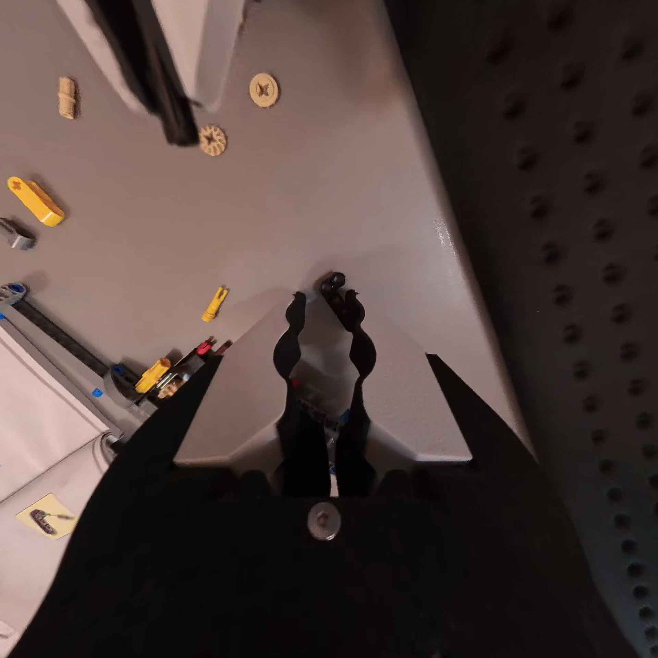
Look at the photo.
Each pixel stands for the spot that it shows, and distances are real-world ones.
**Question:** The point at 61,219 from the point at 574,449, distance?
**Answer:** Somewhere around 30.1 centimeters.

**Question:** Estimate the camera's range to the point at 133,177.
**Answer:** Maybe 13.8 centimeters.

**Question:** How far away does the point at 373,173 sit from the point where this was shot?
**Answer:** About 13.8 centimeters.

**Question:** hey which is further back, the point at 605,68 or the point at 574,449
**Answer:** I'd go with the point at 574,449.

